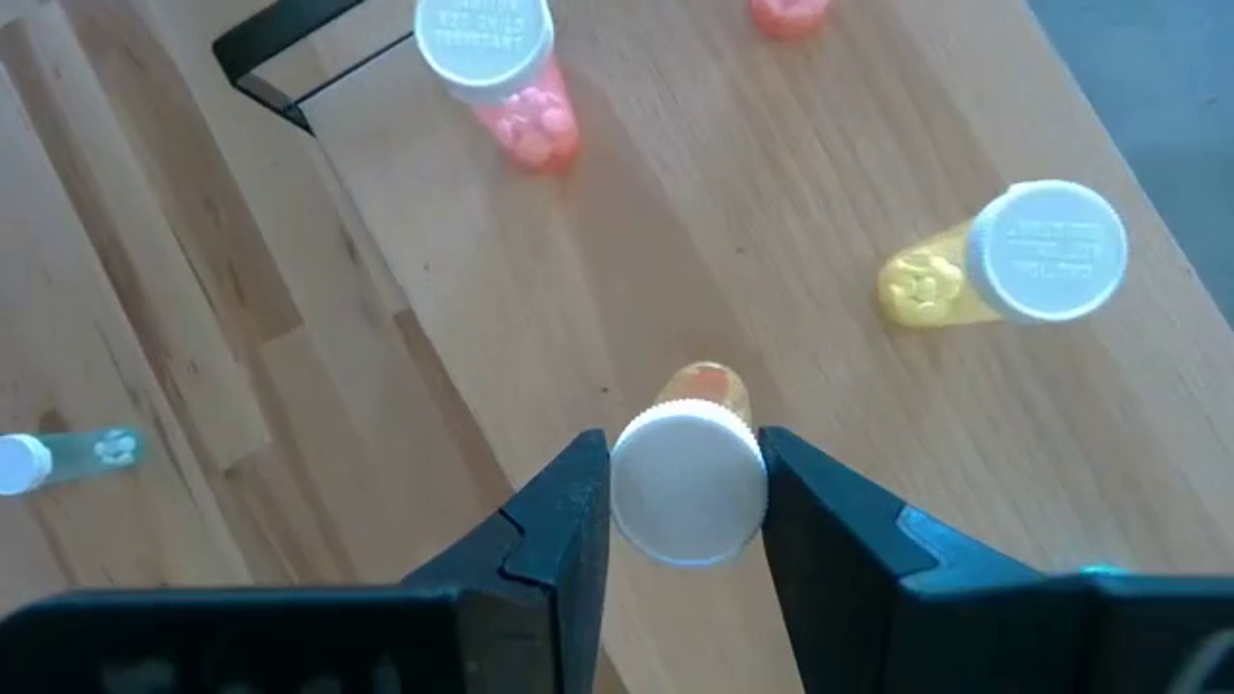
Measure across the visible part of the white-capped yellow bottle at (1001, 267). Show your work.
Actual size ≈ 2.2 cm
Edges: (999, 197), (1004, 316)
Size in pixels = sqrt((1004 - 999)^2 + (316 - 197)^2) = 119 px
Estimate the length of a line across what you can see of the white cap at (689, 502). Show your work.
Actual size ≈ 2.6 cm
Edges: (689, 400), (689, 565)
Size in pixels = 565 - 400 = 165 px
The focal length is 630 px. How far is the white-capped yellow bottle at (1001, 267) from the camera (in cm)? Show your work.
Depth = focal length * actual size / size in pixels = 630 * 2.2 / 119 = 11.6 cm
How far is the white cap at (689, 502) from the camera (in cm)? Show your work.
Depth = focal length * actual size / size in pixels = 630 * 2.6 / 165 = 9.9 cm
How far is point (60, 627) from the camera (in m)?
0.03
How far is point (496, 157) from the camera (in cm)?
18.2
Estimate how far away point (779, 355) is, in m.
0.18
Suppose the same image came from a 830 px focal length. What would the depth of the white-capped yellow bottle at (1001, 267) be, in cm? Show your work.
Depth = focal length * actual size / size in pixels = 830 * 2.2 / 119 = 15.3 cm
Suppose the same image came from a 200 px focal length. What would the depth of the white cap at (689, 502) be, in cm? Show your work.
Depth = focal length * actual size / size in pixels = 200 * 2.6 / 165 = 3.2 cm
